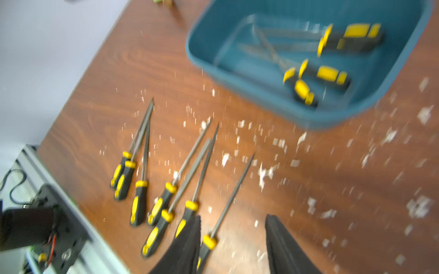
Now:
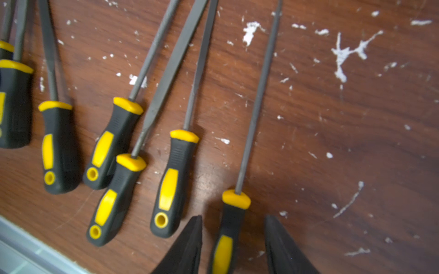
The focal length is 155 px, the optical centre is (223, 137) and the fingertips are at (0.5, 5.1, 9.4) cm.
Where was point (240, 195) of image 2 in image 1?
[211, 239]
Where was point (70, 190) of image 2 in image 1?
[138, 226]
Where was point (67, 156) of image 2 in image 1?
[141, 208]
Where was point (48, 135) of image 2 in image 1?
[137, 196]
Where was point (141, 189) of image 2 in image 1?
[169, 229]
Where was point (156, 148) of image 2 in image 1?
[179, 208]
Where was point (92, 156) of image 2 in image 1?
[152, 209]
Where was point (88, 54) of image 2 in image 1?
[159, 159]
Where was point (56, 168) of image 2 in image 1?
[136, 213]
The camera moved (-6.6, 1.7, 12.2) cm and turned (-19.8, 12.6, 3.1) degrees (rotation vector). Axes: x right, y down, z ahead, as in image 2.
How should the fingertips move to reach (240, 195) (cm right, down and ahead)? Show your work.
In image 1: (211, 239)
Lens distortion: small
Corrected for the turn = (211, 239) rotated by (19.8, -12.6, -3.1) degrees = (183, 178)
Shift in x = 183 - 240 = -57 px
Pixels from centre = 183 - 223 = -40 px
Depth = (focal length × move right - pixels from centre × move ahead) / shift = (155 × (-6.6) - (-40) × 12.2) / (-57) = (-1023 - (-488)) / (-57) = -535 / (-57) = 9.4 cm
Right of the camera ≈ 1.0 cm
Down from the camera ≈ 3.3 cm
From the fingertips = (right, down, depth) - fingertips = (1.0, 3.3, 9.4) - (0.5, 5.1, 9.4) = (0.5, -1.8, 0.0) cm
Would the fingertips close on that exact spot? maybe
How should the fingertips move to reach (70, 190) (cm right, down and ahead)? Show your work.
In image 1: (138, 226)
Lens distortion: small
Corrected for the turn = (138, 226) rotated by (19.8, -12.6, -3.1) degrees = (107, 177)
Shift in x = 107 - 70 = 37 px
Pixels from centre = 107 - 223 = -116 px
Depth = (focal length × move right - pixels from centre × move ahead) / shift = (155 × (-6.6) - (-116) × 12.2) / 37 = (-1023 - (-1415.2)) / 37 = 392.2 / 37 = 10.6 cm
Right of the camera ≈ -10.6 cm
Down from the camera ≈ 3.4 cm
From the fingertips = (right, down, depth) - fingertips = (-10.6, 3.4, 10.6) - (0.5, 5.1, 9.4) = (-11.1, -1.7, 1.2) cm
Would the fingertips close on that exact spot? no
